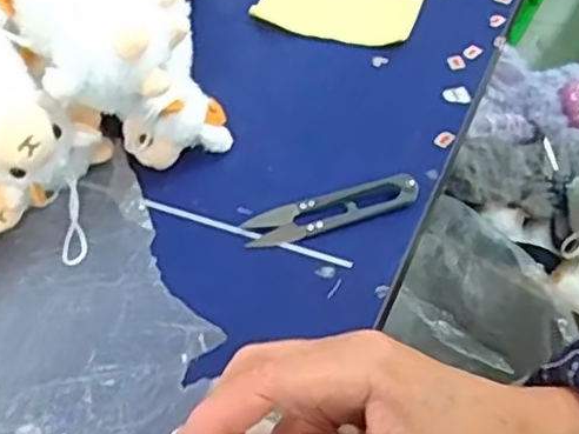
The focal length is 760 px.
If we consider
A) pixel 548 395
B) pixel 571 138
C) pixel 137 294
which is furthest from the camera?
pixel 571 138

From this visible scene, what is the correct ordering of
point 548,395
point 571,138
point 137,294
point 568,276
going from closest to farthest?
point 548,395 → point 137,294 → point 568,276 → point 571,138

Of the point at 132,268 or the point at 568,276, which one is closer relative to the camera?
the point at 132,268

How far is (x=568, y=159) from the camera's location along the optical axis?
777 millimetres

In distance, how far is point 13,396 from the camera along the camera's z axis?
1.278 feet

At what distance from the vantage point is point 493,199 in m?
0.773

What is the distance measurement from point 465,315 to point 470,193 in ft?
0.426

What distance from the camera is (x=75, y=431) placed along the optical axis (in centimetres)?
37.7

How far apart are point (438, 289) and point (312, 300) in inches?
14.51

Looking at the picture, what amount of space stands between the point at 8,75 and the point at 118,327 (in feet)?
0.490

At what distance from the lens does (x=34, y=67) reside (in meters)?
0.443

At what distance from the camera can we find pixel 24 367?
400 mm

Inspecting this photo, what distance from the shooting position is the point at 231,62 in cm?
53.0

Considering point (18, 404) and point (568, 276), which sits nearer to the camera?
point (18, 404)

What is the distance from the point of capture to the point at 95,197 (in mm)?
471

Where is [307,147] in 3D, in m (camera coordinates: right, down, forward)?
(0.012, -0.044, 0.479)

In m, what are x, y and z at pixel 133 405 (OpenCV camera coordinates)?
(-0.078, 0.094, 0.383)

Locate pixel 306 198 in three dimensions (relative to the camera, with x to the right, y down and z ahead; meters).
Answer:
(0.011, -0.011, 0.449)

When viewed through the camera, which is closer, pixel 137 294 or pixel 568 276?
pixel 137 294

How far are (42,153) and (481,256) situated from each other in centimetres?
49.3

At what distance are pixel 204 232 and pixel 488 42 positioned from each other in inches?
9.52

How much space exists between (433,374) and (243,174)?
0.760 feet

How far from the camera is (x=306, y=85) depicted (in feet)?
1.683
